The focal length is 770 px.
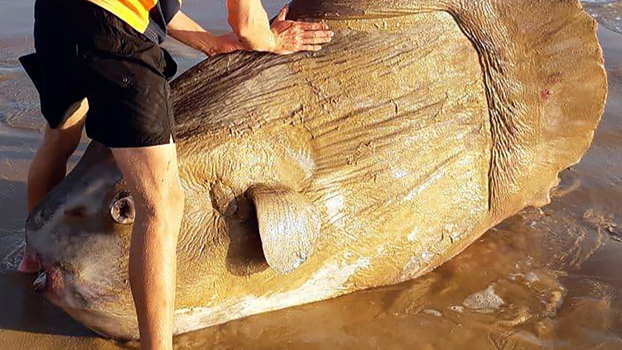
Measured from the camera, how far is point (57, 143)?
4078 mm

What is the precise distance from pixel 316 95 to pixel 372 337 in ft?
4.12

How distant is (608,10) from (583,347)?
7.65m

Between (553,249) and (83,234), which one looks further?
(553,249)

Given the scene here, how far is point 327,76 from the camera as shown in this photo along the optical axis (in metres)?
3.94

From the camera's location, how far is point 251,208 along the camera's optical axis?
364cm

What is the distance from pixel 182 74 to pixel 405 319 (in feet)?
5.68

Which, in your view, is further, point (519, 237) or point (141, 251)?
point (519, 237)

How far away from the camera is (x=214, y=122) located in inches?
145

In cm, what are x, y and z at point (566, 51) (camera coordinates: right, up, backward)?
(148, 71, -443)

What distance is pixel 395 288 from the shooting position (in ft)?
13.9

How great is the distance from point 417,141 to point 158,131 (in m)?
1.51

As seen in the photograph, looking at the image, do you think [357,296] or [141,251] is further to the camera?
[357,296]

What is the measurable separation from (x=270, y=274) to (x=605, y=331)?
5.78 ft

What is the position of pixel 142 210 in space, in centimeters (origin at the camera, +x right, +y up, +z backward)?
(-71, -15, -325)

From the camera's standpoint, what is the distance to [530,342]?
386cm

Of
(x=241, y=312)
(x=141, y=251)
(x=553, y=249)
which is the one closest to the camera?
(x=141, y=251)

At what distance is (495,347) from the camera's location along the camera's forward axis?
3826mm

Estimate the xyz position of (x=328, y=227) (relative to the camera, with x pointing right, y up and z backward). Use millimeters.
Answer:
(90, -264, -3865)

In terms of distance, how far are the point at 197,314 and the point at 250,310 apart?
0.28 m

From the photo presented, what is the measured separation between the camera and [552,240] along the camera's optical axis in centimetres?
478

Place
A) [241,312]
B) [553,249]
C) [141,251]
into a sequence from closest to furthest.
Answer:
[141,251] < [241,312] < [553,249]

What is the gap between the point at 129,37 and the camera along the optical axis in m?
3.15
